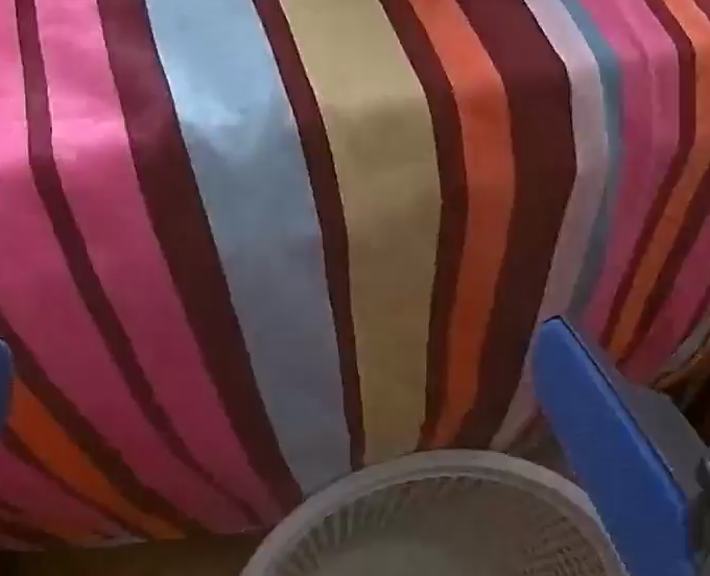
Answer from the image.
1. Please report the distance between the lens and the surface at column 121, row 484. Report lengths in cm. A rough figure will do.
27 cm
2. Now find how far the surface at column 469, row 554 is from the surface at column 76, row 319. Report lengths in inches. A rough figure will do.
18 in
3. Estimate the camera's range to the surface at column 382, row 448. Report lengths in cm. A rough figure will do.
32 cm
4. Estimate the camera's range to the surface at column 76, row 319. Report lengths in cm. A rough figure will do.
18 cm
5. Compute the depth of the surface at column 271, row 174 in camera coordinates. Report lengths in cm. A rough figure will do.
17 cm
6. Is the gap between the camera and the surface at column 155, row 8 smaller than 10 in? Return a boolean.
true
